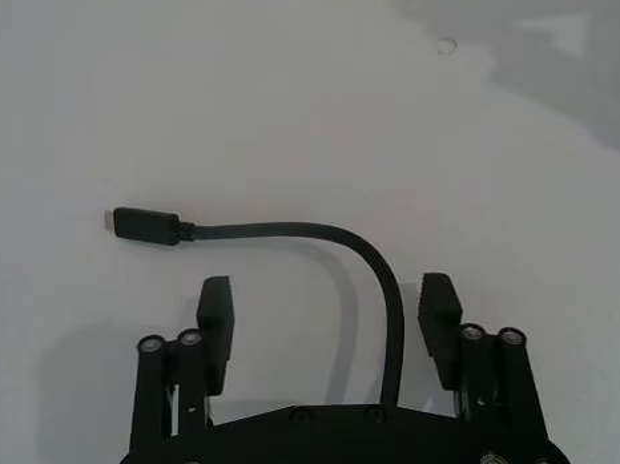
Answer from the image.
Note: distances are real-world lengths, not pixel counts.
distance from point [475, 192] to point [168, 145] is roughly 138 millimetres
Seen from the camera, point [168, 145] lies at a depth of 242 millimetres.
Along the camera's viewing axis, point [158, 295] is 221 millimetres out.
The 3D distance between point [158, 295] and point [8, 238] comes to 79 millimetres.
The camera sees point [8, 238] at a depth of 237 millimetres.
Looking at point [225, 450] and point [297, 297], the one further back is point [297, 297].
